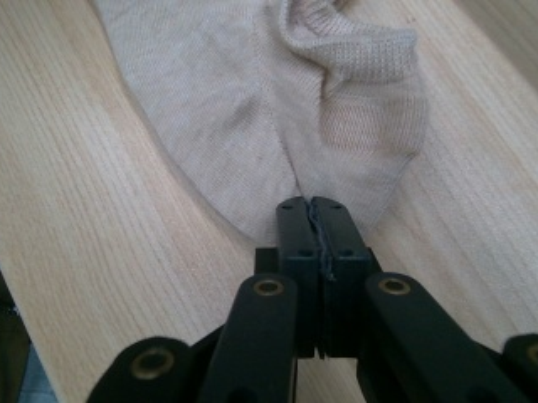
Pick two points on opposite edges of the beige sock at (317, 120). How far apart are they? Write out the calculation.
Real size: about 8.9 cm
Endpoints: (150, 120), (424, 120)
Apparent size = 424 - 150 = 274 px
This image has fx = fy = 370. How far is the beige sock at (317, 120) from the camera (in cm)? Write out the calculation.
Distance from the camera = focal length * real size / apparent size = 370 * 8.9 / 274 = 12.0 cm
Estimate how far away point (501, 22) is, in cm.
11.8
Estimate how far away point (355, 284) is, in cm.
6.8
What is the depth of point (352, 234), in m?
0.076
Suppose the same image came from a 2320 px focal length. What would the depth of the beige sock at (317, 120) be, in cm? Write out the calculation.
Distance from the camera = focal length * real size / apparent size = 2320 * 8.9 / 274 = 75.4 cm
